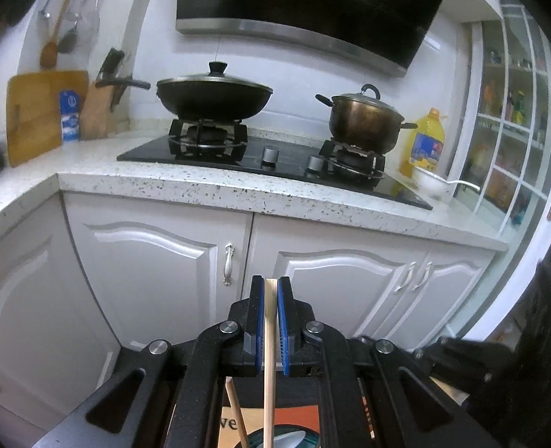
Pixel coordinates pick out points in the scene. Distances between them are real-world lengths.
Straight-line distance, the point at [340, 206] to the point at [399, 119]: 39.6 centimeters.
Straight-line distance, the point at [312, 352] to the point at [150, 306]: 58.3 centimeters.
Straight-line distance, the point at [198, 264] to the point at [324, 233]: 26.0 centimeters.
